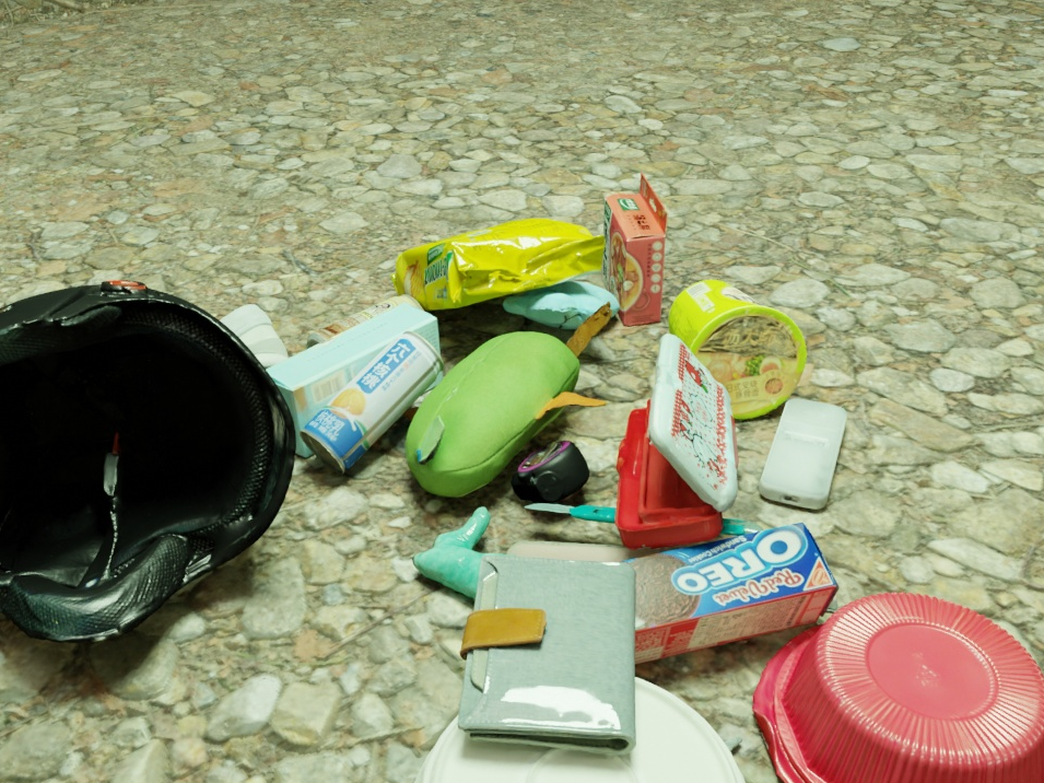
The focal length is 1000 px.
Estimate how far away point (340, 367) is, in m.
0.911
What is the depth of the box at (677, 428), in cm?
75.6
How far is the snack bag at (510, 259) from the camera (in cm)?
103.9
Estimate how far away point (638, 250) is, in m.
1.058
